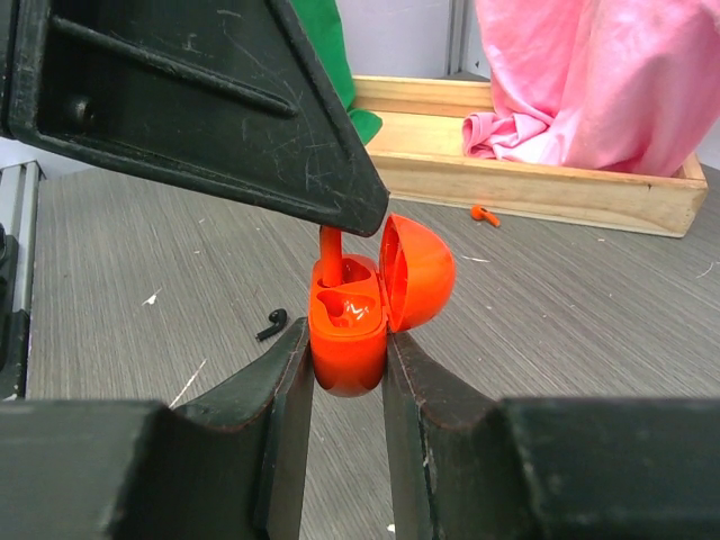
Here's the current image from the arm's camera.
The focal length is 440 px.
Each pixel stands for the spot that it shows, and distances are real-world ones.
Now find how far pixel [452, 133] is from pixel [620, 314].

34.0 cm

Now find how far the orange-red earbud at [329, 257] is from the round orange-red plastic charging case at [376, 298].

1.8 cm

Now find how far pixel [682, 245] is from pixel [326, 514].

38.3 cm

Now find how far pixel [592, 147] is from pixel [38, 275].

53.9 cm

is the orange-red earbud at [329, 257] further away than 20 cm from cam
True or false?

false

Tell me which of the round orange-red plastic charging case at [376, 298] and pixel [592, 147] is more distant from the lens.

pixel [592, 147]

If I'm looking through this camera, how far away is pixel [123, 233]?

47.1 cm

Where along the depth axis is pixel [452, 133], counting from the camera?

59.0 cm

